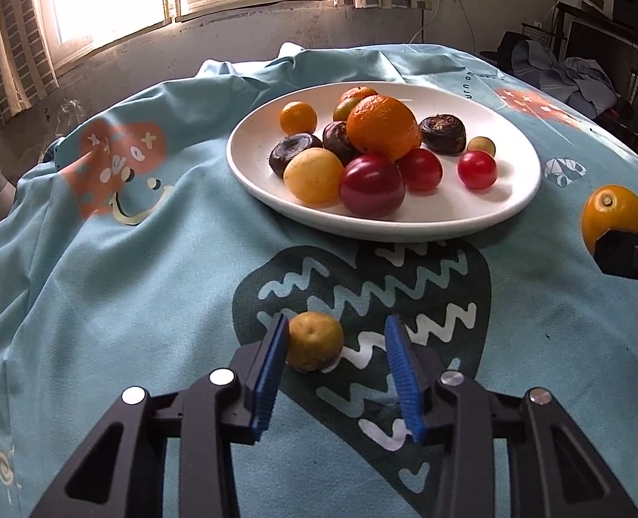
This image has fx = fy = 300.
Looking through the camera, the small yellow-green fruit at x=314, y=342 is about 12.6 cm away.
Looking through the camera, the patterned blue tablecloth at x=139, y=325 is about 15.0 cm away.
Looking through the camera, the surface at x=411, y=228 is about 14.0 cm away.
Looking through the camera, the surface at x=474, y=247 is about 16.6 cm away.
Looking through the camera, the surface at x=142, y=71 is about 74.9 cm away.
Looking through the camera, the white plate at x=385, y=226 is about 14.2 cm away.
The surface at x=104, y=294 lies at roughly 16.4 cm from the camera.
